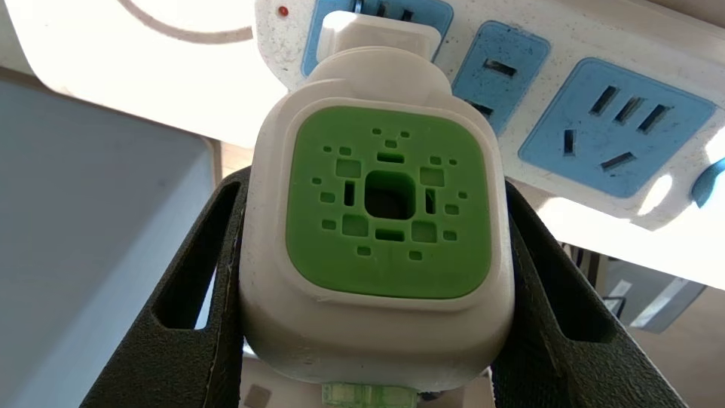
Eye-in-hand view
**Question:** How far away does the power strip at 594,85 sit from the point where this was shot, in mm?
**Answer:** 156mm

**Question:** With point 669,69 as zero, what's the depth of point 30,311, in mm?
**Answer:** 731mm

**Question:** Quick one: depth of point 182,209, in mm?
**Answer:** 1185mm

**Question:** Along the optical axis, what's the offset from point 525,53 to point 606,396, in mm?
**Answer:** -70mm

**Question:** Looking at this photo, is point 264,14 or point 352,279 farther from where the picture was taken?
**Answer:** point 264,14

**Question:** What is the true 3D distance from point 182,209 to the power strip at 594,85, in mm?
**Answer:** 1150mm

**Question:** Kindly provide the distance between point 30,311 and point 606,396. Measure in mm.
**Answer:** 1050mm

